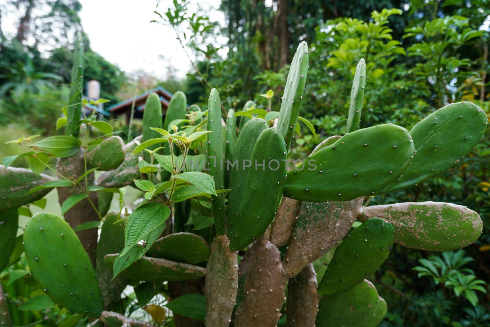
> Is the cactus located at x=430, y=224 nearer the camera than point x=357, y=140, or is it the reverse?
point x=357, y=140
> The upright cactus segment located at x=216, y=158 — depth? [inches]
about 23.9 inches
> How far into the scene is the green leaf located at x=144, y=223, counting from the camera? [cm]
about 52.6 centimetres
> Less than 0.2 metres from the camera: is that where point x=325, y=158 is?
no
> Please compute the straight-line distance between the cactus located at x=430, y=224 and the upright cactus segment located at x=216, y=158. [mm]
about 399 millimetres
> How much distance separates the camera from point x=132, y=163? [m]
about 0.847 metres
